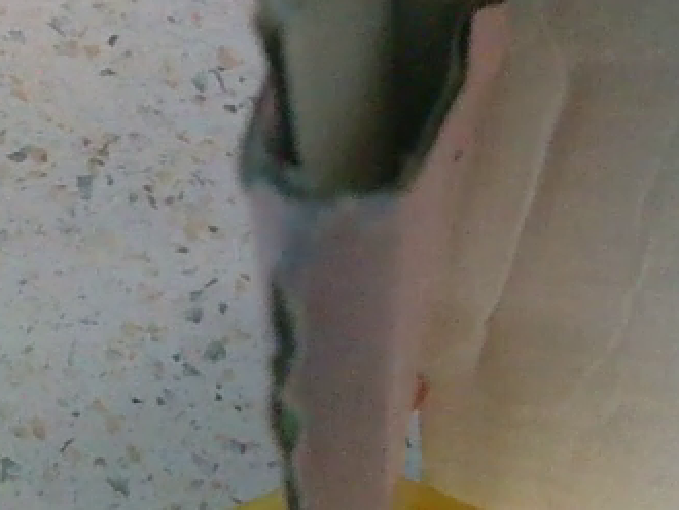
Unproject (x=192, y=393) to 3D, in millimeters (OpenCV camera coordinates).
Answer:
(-24, 23, 133)

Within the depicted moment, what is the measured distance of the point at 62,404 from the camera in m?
0.128

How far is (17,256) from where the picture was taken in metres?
0.131

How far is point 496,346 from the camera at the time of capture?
0.310 ft

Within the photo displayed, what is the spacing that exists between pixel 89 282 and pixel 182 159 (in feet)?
0.087

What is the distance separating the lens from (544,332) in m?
0.095

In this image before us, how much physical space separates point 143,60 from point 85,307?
0.148 ft

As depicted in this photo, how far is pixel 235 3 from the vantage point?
0.148 metres

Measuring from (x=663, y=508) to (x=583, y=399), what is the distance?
1.7 centimetres

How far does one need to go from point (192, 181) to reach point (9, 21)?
0.043 metres

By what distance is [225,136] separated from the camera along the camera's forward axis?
143mm

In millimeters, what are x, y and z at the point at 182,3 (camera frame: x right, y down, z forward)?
(-29, -46, 146)

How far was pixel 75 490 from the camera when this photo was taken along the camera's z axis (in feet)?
0.415

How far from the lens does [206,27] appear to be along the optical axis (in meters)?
0.146

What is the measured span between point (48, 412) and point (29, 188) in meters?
0.037

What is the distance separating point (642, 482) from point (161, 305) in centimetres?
7.9

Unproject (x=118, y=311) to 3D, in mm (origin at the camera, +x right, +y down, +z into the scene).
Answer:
(-37, 9, 133)

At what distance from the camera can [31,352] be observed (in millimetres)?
129
